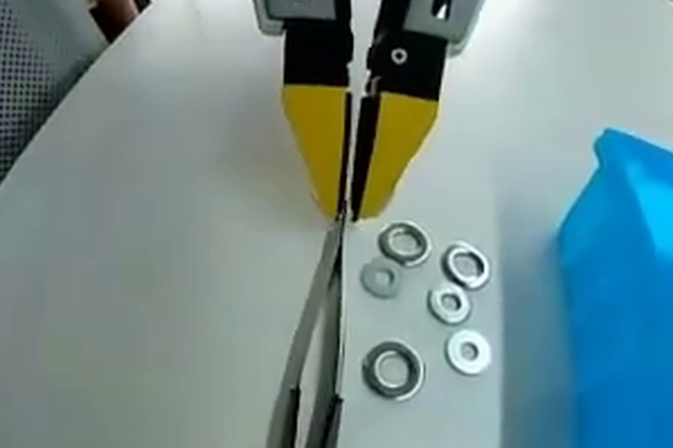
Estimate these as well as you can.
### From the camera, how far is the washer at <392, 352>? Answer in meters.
0.149 m from the camera.

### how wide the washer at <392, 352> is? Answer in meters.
Best guess: 0.019 m.

